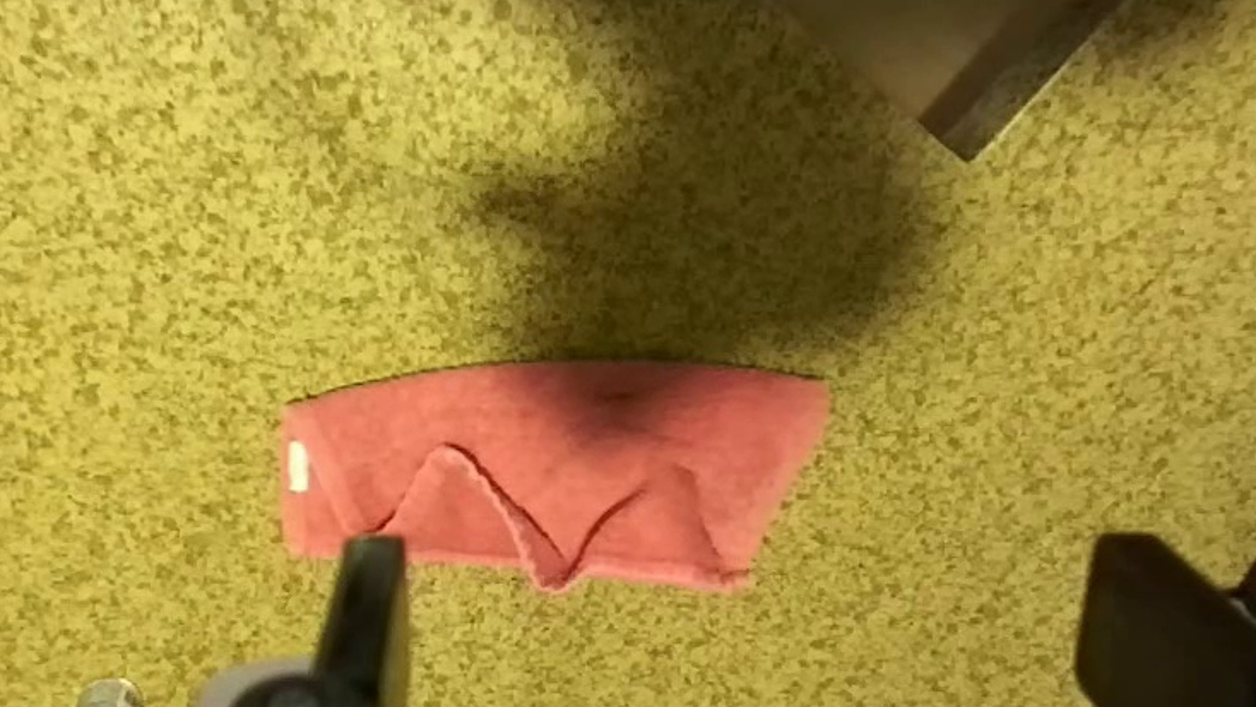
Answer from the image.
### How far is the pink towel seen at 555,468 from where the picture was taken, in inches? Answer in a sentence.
The pink towel seen at 555,468 lies at roughly 25.7 inches from the camera.

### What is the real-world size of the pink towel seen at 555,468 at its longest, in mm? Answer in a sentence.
Physically, the pink towel seen at 555,468 is about 260 millimeters in length.

